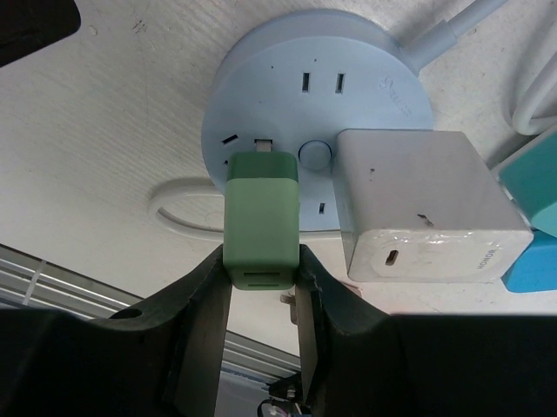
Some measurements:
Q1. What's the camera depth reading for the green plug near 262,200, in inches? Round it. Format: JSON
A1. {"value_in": 5}

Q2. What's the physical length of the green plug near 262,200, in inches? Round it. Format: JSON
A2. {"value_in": 2}

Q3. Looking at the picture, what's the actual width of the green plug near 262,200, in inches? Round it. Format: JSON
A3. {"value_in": 1}

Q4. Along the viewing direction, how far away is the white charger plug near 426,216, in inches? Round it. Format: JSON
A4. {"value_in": 4}

